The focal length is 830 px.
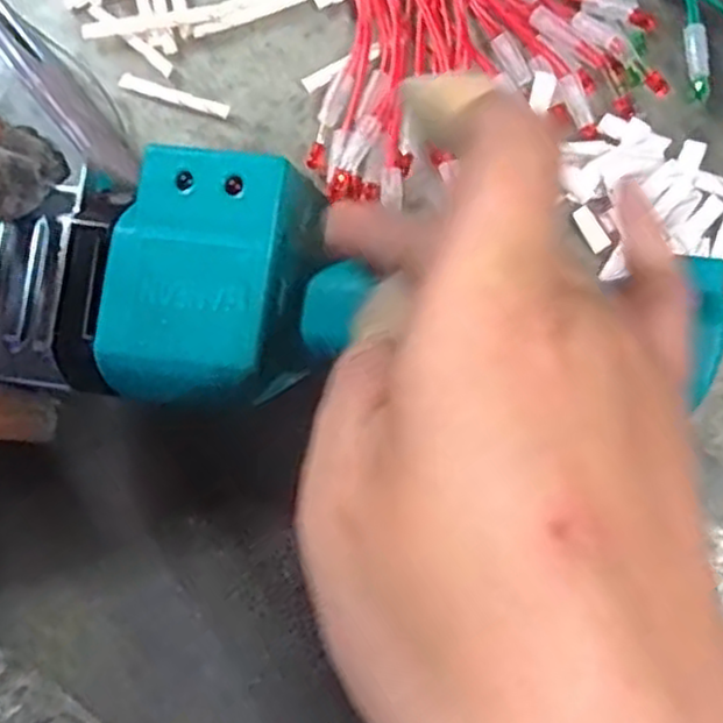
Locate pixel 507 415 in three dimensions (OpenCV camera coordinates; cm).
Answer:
(2.2, 0.8, 12.7)

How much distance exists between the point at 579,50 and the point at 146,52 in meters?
0.15

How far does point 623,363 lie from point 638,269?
2.15 inches

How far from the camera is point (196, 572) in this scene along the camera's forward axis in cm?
26.4

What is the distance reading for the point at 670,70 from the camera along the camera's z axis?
0.27 metres

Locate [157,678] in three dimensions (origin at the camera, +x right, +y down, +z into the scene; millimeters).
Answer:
(-60, 93, 261)

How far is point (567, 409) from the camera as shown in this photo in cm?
13.1

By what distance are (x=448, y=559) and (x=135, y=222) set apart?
0.14m

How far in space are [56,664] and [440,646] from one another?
6.89 inches

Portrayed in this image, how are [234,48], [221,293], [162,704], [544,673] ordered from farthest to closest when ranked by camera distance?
[234,48] > [162,704] > [221,293] > [544,673]

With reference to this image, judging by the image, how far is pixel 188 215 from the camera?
0.22m

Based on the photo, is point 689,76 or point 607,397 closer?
point 607,397

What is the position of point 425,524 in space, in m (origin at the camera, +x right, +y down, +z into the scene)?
(0.010, 0.024, 0.127)

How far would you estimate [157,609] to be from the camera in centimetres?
26.3

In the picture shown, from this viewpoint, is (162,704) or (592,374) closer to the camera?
(592,374)

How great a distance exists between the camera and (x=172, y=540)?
0.27m

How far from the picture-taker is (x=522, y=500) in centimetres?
12.5

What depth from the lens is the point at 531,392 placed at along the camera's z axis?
129 millimetres

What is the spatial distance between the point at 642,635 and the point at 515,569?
0.02 meters

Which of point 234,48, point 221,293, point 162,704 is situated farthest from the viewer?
point 234,48

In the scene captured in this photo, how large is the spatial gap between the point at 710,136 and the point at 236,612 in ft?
0.71

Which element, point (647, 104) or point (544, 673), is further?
point (647, 104)

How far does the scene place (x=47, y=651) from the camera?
0.26m
